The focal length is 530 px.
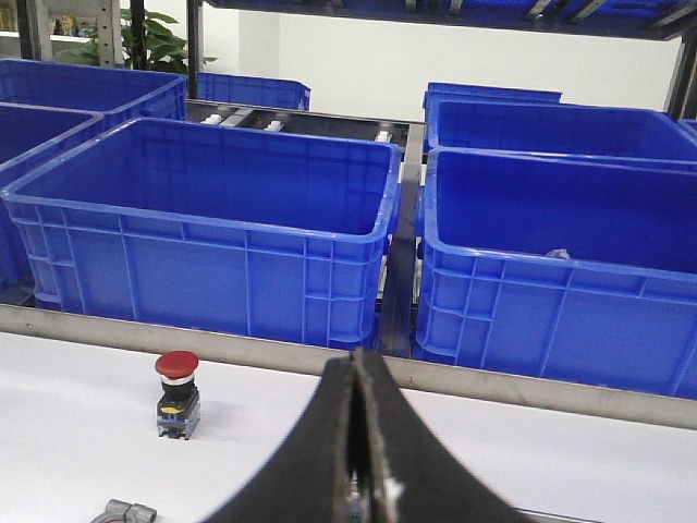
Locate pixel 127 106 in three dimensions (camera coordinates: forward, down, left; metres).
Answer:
(0.913, -0.241, 0.367)

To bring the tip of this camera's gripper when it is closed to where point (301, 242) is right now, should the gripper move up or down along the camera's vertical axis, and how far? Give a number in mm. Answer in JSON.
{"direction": "up", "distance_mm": 39}

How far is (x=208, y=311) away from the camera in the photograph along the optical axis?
2.036 feet

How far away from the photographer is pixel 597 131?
1.042 m

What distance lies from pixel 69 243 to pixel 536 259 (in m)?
0.496

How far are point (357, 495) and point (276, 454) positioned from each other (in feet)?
0.082

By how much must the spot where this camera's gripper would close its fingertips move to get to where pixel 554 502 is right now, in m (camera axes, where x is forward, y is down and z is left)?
(0.350, 0.187, -0.178)

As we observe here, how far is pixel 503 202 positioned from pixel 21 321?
2.194 feet

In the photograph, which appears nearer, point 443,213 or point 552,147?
point 443,213

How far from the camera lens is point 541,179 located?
78.6 cm

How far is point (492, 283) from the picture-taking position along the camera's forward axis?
54.0 centimetres

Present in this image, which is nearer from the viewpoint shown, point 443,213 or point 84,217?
point 84,217

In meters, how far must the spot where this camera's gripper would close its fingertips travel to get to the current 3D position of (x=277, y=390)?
0.490

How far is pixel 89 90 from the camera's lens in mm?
1163

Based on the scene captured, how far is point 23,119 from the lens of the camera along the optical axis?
2.854ft

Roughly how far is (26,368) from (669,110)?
2192 millimetres

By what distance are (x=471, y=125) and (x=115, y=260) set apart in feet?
2.410

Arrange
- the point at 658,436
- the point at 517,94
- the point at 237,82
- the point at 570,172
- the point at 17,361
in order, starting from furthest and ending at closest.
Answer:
the point at 237,82 → the point at 517,94 → the point at 570,172 → the point at 17,361 → the point at 658,436

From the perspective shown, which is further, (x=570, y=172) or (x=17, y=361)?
(x=570, y=172)

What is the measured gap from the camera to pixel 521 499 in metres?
0.467

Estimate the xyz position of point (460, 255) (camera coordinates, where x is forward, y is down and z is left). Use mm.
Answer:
(525, 6, -112)

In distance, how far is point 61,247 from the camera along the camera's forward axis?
606 millimetres

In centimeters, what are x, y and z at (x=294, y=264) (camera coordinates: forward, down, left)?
(56.7, 1.6, 5.4)

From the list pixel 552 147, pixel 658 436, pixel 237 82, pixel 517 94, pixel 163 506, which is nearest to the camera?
pixel 163 506

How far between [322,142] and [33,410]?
0.506 metres

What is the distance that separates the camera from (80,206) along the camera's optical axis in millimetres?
572

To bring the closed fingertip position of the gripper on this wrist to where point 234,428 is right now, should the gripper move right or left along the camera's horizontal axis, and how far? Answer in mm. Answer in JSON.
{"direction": "left", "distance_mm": 111}
